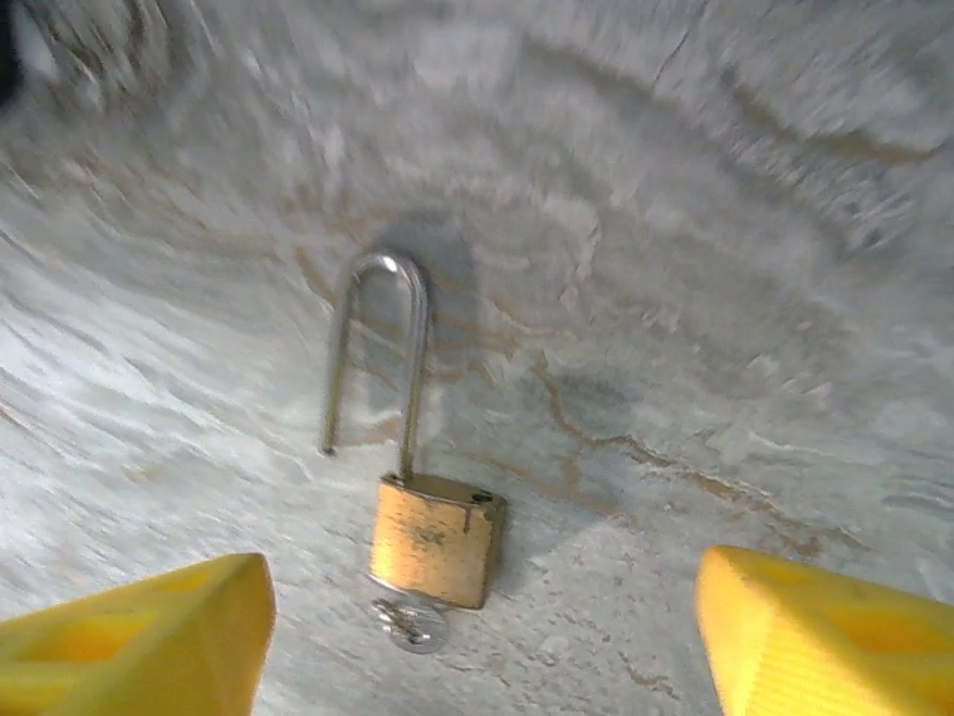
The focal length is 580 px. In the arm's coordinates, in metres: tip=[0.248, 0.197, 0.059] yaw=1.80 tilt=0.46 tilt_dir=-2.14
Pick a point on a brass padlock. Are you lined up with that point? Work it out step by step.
Brass padlock: at (436, 542)
Going straight down, the gripper lands at: (548, 485)
Offset right in the image ≈ -0.023 m
Offset up in the image ≈ -0.012 m
Image right, in the arm's axes = (cos(yaw), sin(yaw)) = (cos(1.80), sin(1.80)) = (-0.227, 0.974)
Image up, in the arm's axes = (-sin(yaw), cos(yaw)) = (-0.974, -0.227)
Move = offset right × image right + offset up × image up = -0.023 × (-0.227, 0.974) + (-0.012) × (-0.974, -0.227) = (0.017, -0.020) m
Goal = tip + move = (0.248, 0.197) + (0.017, -0.020) = (0.265, 0.177) m
Length of the move = √(0.017² + (-0.020)²) = 0.026 m
Lined up (within 0.02 m)? 0.026 ≥ 0.02, so no
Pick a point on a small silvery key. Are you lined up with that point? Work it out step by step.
Small silvery key: at (410, 624)
Going straight down, the gripper lands at: (548, 485)
Offset right in the image ≈ -0.038 m
Offset up in the image ≈ -0.043 m
Image right, in the arm's axes = (cos(yaw), sin(yaw)) = (cos(1.80), sin(1.80)) = (-0.227, 0.974)
Image up, in the arm's axes = (-sin(yaw), cos(yaw)) = (-0.974, -0.227)
Move = offset right × image right + offset up × image up = -0.038 × (-0.227, 0.974) + (-0.043) × (-0.974, -0.227) = (0.051, -0.027) m
Goal = tip + move = (0.248, 0.197) + (0.051, -0.027) = (0.299, 0.170) m
Length of the move = √(0.051² + (-0.027)²) = 0.058 m
Lined up (within 0.02 m)? 0.058 ≥ 0.02, so no
